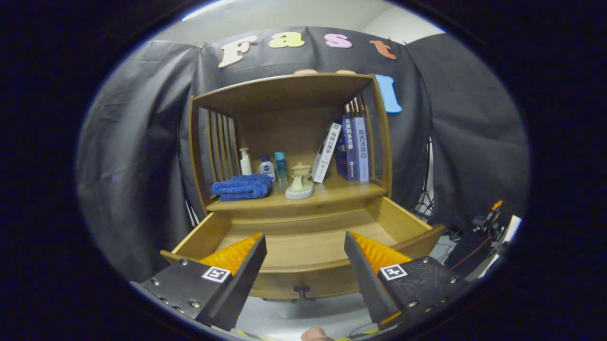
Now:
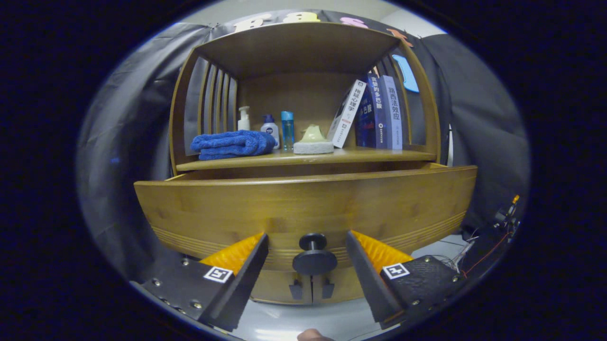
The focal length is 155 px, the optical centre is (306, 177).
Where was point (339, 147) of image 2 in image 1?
[320, 182]
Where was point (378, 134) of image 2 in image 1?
[350, 170]
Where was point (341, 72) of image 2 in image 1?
[322, 106]
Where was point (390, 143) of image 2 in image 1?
[359, 177]
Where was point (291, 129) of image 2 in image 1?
[283, 166]
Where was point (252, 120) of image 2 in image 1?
[252, 158]
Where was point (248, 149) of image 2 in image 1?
[256, 195]
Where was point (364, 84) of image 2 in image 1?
[339, 126]
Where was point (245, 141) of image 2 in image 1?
[253, 190]
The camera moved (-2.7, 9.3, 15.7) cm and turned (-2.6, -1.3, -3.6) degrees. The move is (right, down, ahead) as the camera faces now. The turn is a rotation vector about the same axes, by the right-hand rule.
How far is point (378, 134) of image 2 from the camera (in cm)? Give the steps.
Match in image 1: (350, 170)
Lens distortion: too large to triangulate
Depth ≈ 38.0 cm
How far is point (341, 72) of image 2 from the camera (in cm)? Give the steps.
Match in image 1: (322, 106)
Lens distortion: too large to triangulate
Depth ≈ 50.4 cm
